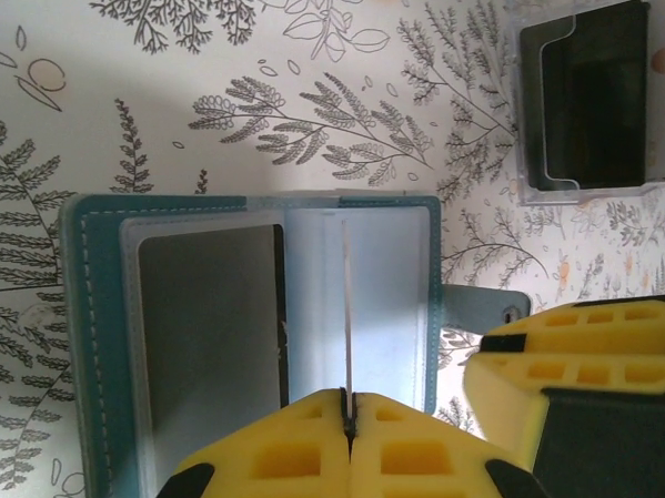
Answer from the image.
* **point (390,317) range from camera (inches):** 6.8
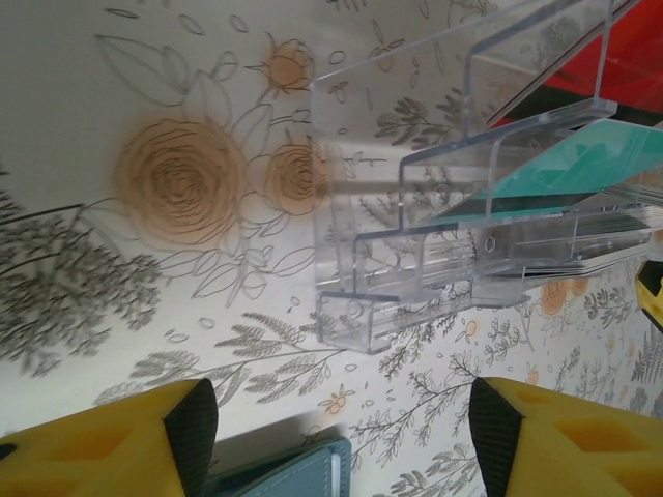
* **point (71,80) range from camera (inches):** 4.2
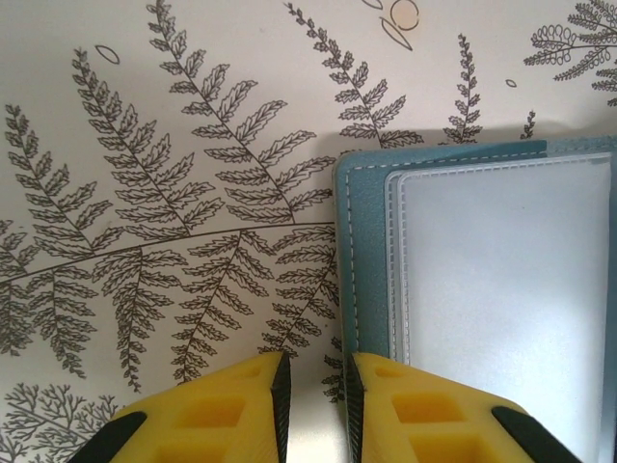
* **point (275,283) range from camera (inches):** 3.7
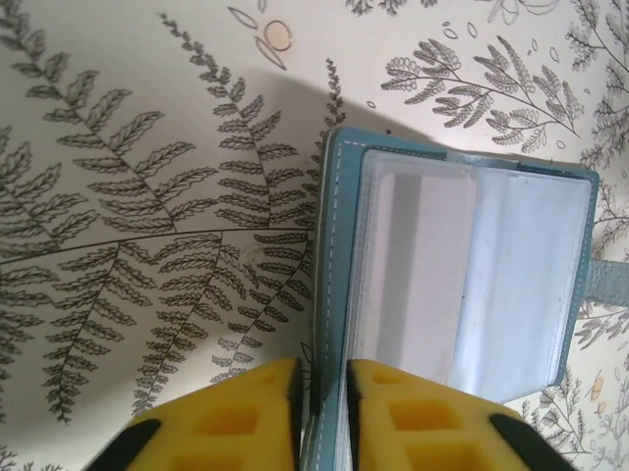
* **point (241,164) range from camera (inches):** 3.9
